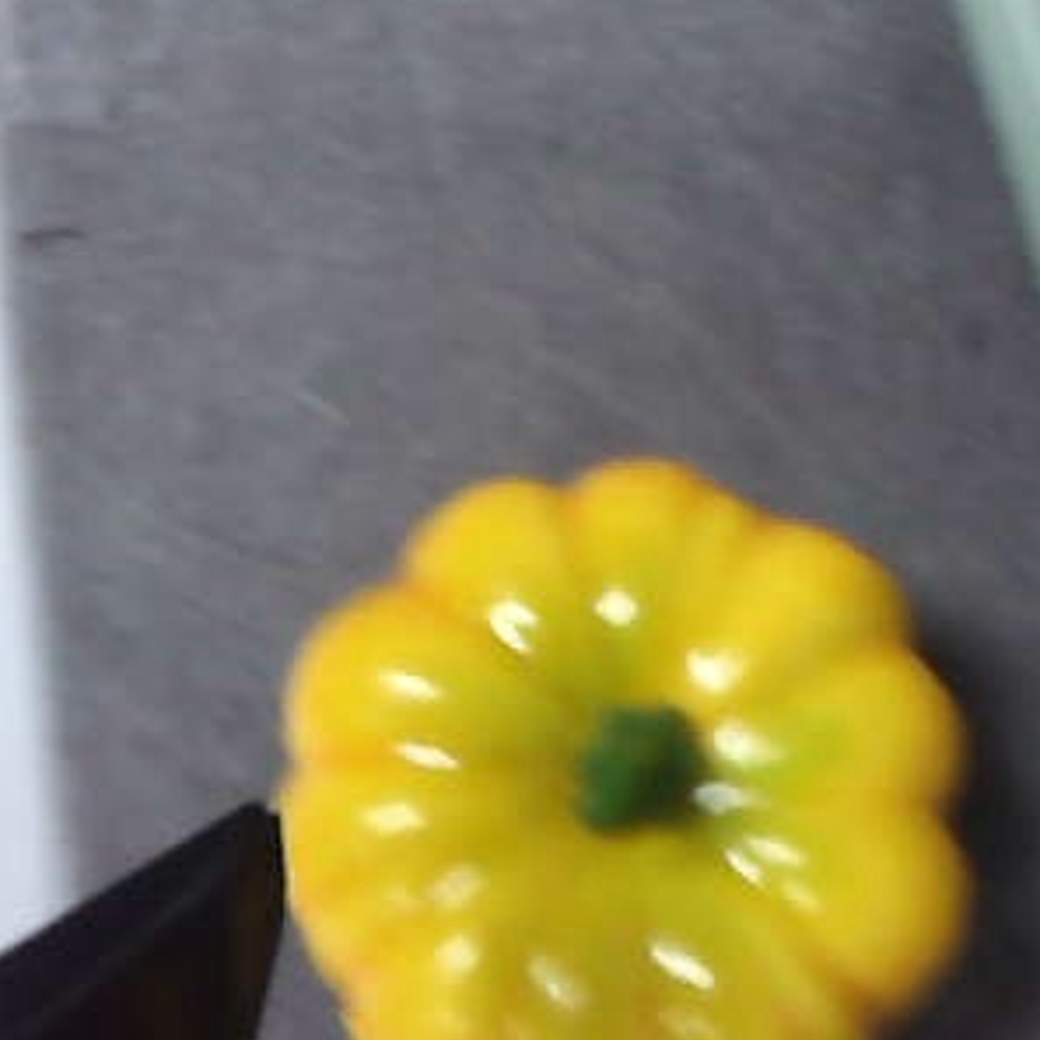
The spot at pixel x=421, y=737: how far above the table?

Approximately 46 millimetres

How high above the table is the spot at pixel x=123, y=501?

Approximately 0 millimetres

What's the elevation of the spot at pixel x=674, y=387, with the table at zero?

Approximately 0 millimetres

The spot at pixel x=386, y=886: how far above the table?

Approximately 47 millimetres

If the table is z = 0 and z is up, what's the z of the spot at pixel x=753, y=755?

Approximately 44 millimetres

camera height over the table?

Approximately 221 millimetres

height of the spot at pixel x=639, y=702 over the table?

Approximately 45 millimetres

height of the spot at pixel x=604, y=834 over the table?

Approximately 46 millimetres

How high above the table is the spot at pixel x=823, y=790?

Approximately 45 millimetres

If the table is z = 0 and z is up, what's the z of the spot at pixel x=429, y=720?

Approximately 46 millimetres

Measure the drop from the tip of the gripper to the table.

Approximately 95 millimetres

